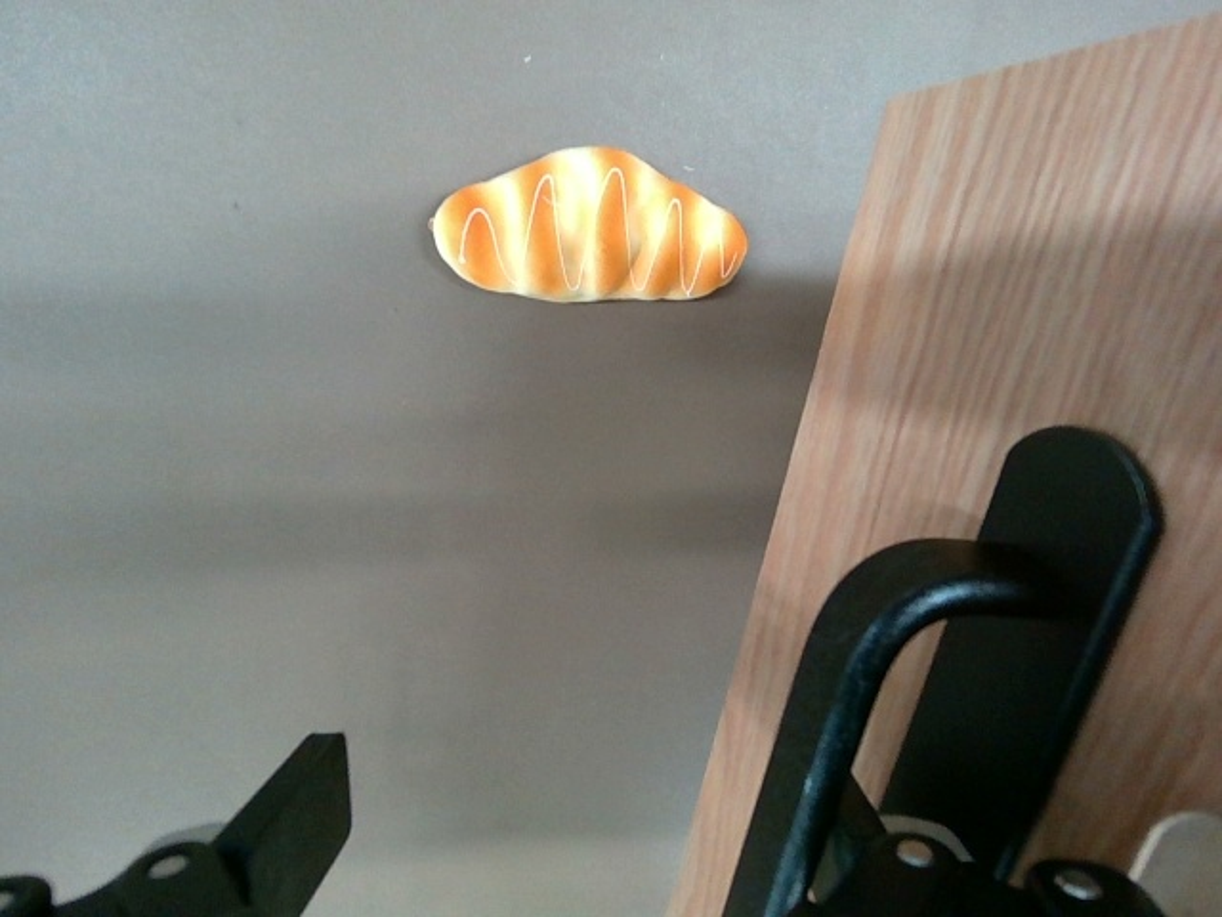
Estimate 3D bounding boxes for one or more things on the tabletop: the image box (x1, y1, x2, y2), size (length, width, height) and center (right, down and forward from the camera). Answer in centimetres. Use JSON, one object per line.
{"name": "toy bread", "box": [430, 147, 748, 302], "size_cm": [13.0, 5.9, 3.8], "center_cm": [-0.8, -10.0, 31.9]}

